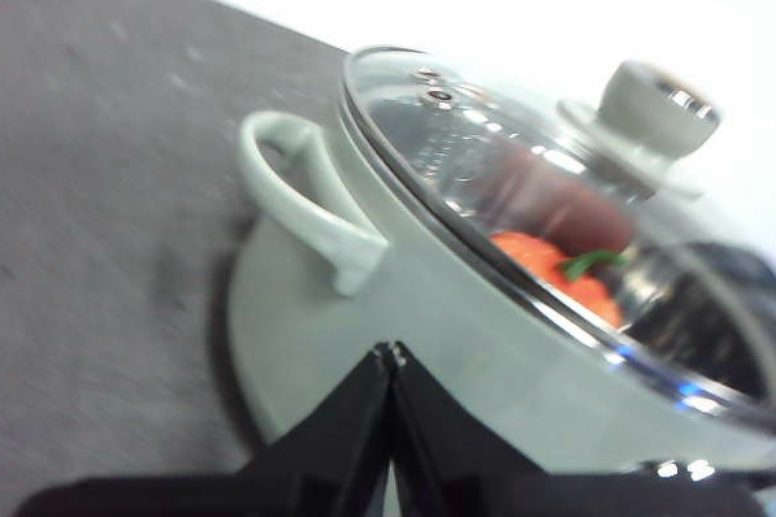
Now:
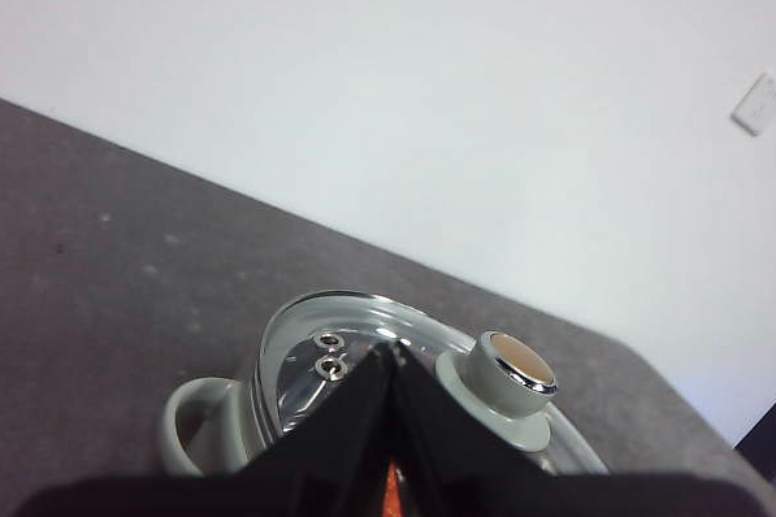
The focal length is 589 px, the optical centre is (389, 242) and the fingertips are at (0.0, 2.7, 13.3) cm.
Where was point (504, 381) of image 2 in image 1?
[660, 106]
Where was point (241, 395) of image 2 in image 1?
[328, 140]
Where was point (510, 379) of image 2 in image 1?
[668, 104]
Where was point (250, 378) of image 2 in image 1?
[334, 125]
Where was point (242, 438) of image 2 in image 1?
[343, 181]
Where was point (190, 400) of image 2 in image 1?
[265, 139]
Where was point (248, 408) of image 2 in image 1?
[344, 145]
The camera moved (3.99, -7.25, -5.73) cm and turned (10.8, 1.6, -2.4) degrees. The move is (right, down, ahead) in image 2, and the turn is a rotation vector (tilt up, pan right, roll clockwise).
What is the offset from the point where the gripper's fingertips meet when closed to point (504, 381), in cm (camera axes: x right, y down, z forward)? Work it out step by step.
Same point in image 1: (660, 106)
Lens distortion: small
Without the rotation = (660, 106) rotated by (-10.8, -1.6, 2.4) degrees = (637, 231)
Shift in y = 231 − 381 = -150 px
Pixels from centre = 231 − 242 = -11 px
Depth = (focal length × move down − pixels from centre × move ahead) ÷ shift = (589 × (-7.25) − (-11) × (-5.73)) ÷ (-150) = (-4270.25 − 63.03) ÷ (-150) = -4333.28 ÷ (-150) = 28.9 cm
Right of the camera = (x − centre x) × depth ÷ focal length = (504 − 389) × 28.9 ÷ 589 = 5.6 cm
Down from the camera = (y − centre y) × depth ÷ focal length = (381 − 242) × 28.9 ÷ 589 = 6.8 cm
From the fingertips = (right, down, depth) − fingertips = (5.6, 6.8, 28.9) − (0.0, 2.7, 13.3) = (5.6, 4.1, 15.6) cm
Between the fingers? no
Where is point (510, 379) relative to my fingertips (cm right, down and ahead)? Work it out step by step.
Same point in image 1: (668, 104)
Lens distortion: small
Without the rotation = (668, 104) rotated by (-10.8, -1.6, 2.4) degrees = (645, 229)
Shift in y = 229 − 379 = -150 px
Pixels from centre = 229 − 242 = -13 px
Depth = (focal length × move down − pixels from centre × move ahead) ÷ shift = (589 × (-7.25) − (-13) × (-5.73)) ÷ (-150) = (-4270.25 − 74.49) ÷ (-150) = -4344.74 ÷ (-150) = 29.0 cm
Right of the camera = (x − centre x) × depth ÷ focal length = (510 − 389) × 29.0 ÷ 589 = 6.0 cm
Down from the camera = (y − centre y) × depth ÷ focal length = (379 − 242) × 29.0 ÷ 589 = 6.7 cm
From the fingertips = (right, down, depth) − fingertips = (6.0, 6.7, 29.0) − (0.0, 2.7, 13.3) = (6.0, 4.0, 15.7) cm
Between the fingers? no
